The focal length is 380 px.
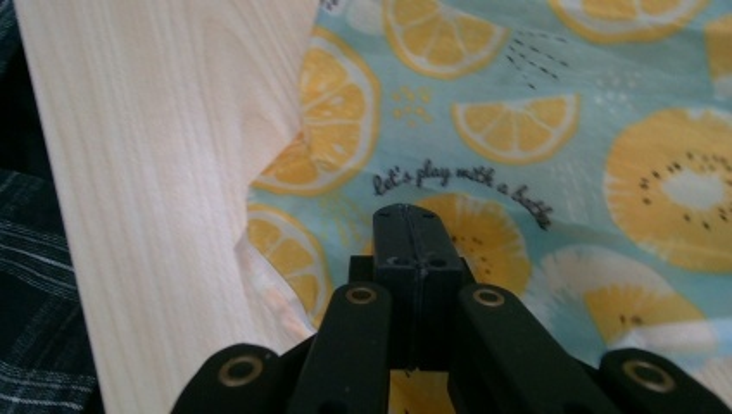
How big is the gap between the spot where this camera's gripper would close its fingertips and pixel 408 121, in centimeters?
3.5

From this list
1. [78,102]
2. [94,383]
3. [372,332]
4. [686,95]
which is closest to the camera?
[372,332]

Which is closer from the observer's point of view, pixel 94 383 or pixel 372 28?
pixel 372 28

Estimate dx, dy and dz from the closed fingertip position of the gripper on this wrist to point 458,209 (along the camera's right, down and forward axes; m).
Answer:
(0.018, -0.008, -0.003)

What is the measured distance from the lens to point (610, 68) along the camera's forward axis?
110 mm

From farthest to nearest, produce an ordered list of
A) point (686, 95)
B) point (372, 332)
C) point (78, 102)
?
1. point (78, 102)
2. point (686, 95)
3. point (372, 332)

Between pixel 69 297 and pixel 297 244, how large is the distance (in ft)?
0.403

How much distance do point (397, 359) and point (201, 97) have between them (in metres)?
0.105

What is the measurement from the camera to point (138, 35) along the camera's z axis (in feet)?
0.440

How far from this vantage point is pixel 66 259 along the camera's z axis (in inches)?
6.30

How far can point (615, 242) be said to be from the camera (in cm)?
9.8

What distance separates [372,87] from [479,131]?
0.115 feet

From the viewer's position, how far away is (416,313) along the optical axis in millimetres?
79

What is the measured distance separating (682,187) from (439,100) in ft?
0.223

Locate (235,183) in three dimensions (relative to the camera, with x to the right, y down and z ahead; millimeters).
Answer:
(-41, -8, 120)

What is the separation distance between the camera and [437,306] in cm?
7.8

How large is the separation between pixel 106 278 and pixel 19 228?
83 millimetres

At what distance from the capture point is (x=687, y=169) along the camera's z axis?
0.097 m

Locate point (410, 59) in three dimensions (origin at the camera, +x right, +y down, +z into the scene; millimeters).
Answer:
(14, -46, 116)

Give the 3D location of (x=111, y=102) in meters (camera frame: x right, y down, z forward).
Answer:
(-0.088, -0.037, 0.129)

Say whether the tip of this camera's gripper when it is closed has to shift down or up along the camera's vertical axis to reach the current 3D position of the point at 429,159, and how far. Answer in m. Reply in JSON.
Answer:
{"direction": "up", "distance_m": 0.023}

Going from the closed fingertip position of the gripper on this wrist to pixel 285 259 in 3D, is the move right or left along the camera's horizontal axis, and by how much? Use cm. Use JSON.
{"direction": "left", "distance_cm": 3.1}

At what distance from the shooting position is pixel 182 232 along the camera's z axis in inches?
4.56

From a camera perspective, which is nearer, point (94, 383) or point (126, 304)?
point (126, 304)

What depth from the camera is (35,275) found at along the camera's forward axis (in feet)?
0.518

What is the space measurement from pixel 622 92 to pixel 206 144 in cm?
12.8

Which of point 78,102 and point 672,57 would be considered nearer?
point 672,57
